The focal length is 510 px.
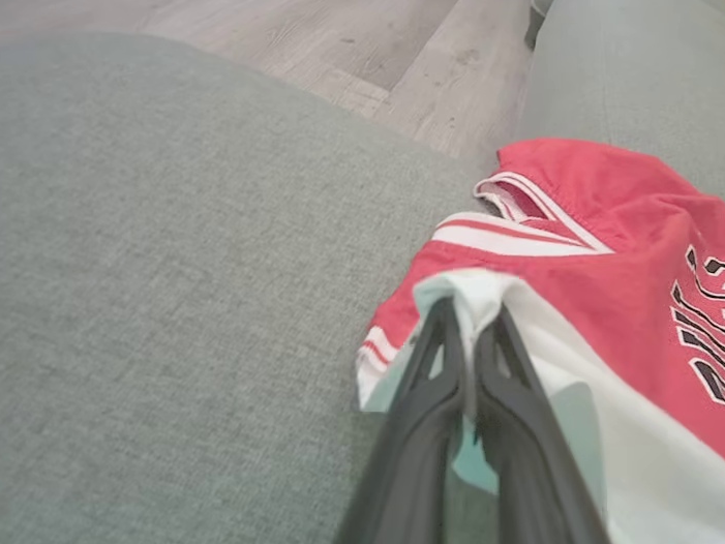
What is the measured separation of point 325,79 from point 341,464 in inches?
40.06

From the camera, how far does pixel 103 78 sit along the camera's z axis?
0.267 metres

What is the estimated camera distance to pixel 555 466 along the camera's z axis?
6.2 centimetres

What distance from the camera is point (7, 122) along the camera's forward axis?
8.96 inches

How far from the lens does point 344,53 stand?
1157 millimetres

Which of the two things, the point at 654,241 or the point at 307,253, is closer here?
the point at 307,253

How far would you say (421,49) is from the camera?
4.229 feet

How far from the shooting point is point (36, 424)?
14.3 centimetres

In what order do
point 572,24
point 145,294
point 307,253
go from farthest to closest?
1. point 572,24
2. point 307,253
3. point 145,294

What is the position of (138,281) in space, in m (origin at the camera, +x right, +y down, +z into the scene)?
(-0.071, 0.003, 0.179)

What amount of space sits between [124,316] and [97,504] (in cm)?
5.6

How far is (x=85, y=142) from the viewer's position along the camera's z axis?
0.225 m

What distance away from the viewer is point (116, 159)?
22.1cm

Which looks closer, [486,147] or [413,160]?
[413,160]

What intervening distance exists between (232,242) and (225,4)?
3.712 ft

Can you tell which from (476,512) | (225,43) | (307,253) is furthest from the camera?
(225,43)

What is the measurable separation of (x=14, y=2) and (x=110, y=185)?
0.980 metres

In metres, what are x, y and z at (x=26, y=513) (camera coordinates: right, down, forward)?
(-0.076, 0.055, 0.129)

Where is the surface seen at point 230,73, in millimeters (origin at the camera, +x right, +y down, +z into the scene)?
(-73, -112, 305)

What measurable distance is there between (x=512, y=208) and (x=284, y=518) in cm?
19.4

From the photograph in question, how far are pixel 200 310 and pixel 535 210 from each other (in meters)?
0.180

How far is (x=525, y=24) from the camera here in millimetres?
1678

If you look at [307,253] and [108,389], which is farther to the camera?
[307,253]
